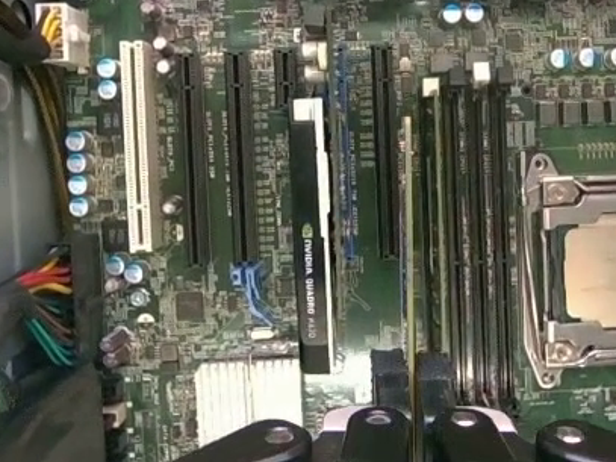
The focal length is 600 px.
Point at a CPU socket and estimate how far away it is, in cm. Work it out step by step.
Location: (609, 291)
Opposite edges: (604, 176), (613, 364)
Span in pixels = √((613 − 604)² + (364 − 176)²) = 188 px
Physical span ≈ 8.2 cm
Distance = focal length × physical span / span in pixels = 600 × 8.2 / 188 = 26.2 cm
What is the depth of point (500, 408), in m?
0.26
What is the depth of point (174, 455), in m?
0.26
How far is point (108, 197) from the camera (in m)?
0.25
